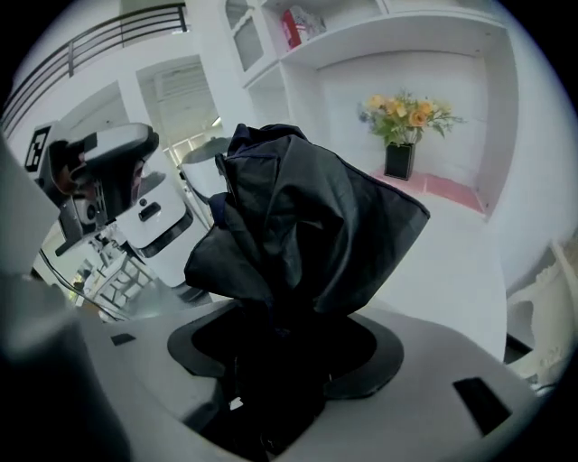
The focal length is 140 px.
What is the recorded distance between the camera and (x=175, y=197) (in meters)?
0.781

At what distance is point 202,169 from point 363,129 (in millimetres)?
1014

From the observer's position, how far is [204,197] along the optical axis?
95.7 cm

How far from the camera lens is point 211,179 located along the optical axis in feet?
2.962

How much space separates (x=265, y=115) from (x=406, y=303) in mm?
907

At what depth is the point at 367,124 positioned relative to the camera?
1.400 ft

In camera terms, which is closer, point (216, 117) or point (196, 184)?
point (196, 184)

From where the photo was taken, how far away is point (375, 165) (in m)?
0.523

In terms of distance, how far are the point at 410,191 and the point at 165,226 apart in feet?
4.300

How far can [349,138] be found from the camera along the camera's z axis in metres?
0.545

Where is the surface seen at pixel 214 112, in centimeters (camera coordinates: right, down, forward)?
(-217.1, -347.8, 296.1)

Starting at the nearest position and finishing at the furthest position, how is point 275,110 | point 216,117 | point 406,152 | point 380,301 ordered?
point 380,301 < point 406,152 < point 275,110 < point 216,117

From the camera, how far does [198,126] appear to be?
11.200 ft

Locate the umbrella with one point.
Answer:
(299,226)

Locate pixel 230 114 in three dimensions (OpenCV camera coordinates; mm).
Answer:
(-570, -1153, 1046)

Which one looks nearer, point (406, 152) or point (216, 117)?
point (406, 152)

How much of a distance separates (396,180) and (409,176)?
0.181ft

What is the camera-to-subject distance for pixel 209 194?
93.8cm
